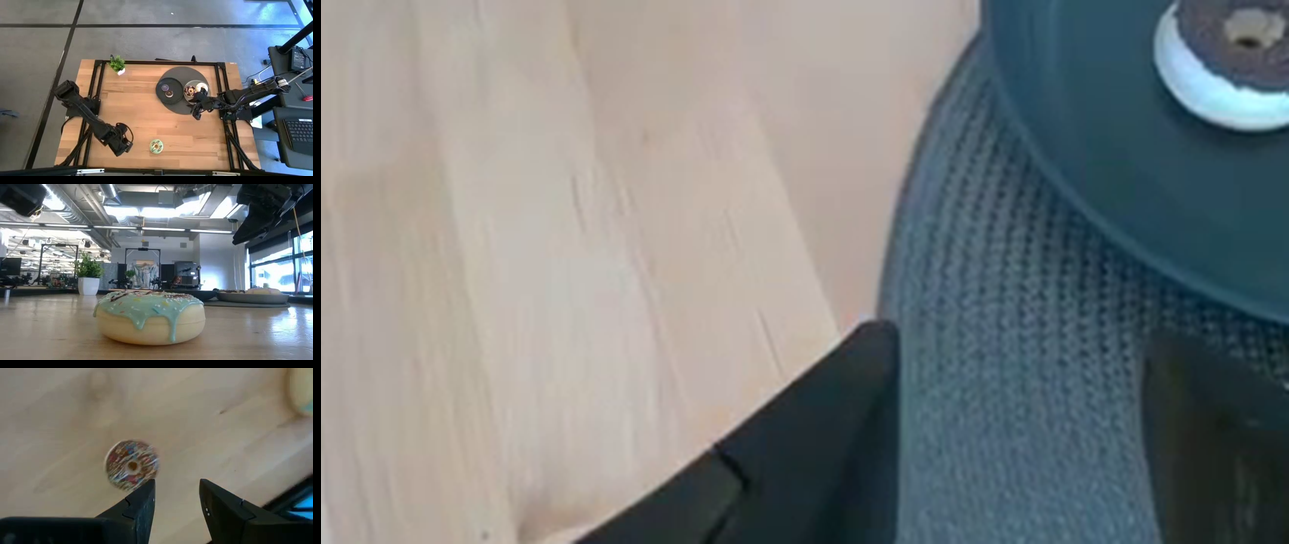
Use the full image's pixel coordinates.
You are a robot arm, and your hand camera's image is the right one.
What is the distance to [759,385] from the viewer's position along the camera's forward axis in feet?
0.885

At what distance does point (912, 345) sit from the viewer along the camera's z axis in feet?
0.868

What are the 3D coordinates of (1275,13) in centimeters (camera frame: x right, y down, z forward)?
(13.0, -7.1, 25.6)

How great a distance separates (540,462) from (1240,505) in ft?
0.736

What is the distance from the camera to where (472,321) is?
0.966 ft

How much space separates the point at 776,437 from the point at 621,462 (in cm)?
20.0

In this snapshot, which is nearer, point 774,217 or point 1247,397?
point 1247,397

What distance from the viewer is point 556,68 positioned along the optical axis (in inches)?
12.81

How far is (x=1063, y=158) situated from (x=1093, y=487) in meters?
0.085

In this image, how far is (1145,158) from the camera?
0.262m

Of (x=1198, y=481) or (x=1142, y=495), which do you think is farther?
(x=1142, y=495)

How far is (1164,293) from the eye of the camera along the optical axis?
255mm

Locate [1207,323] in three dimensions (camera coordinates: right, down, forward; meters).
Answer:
(0.105, 0.014, 0.250)

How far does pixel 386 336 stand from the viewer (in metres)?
0.297

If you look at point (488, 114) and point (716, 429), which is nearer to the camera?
point (716, 429)

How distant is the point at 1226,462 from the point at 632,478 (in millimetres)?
206

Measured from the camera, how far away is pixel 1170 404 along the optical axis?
3.62 inches

